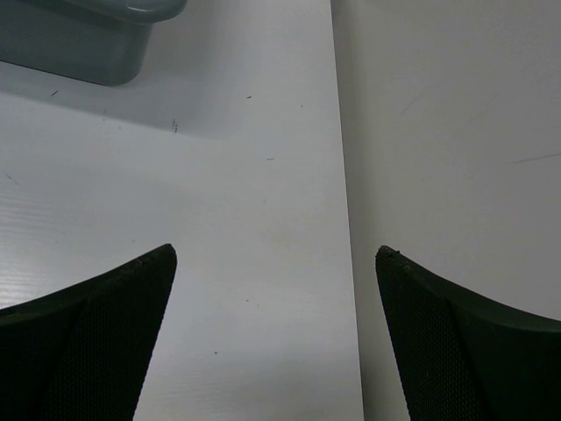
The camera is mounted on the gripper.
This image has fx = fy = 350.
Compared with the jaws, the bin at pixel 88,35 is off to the left.
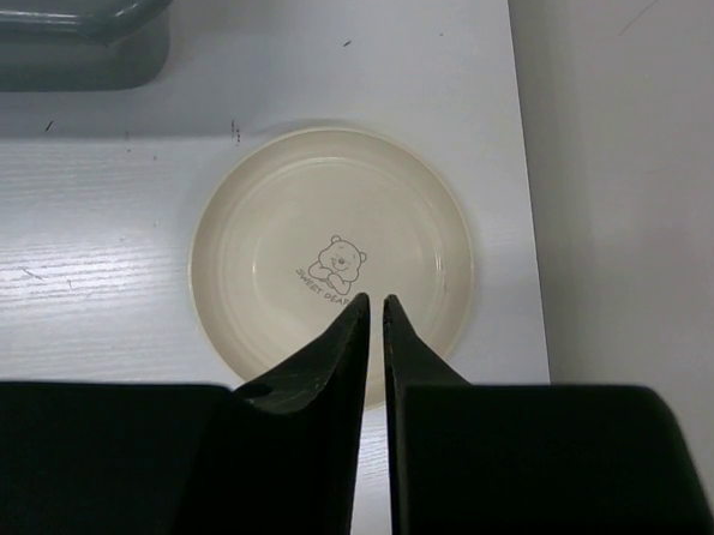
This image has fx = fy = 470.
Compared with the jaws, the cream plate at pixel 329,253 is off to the left.
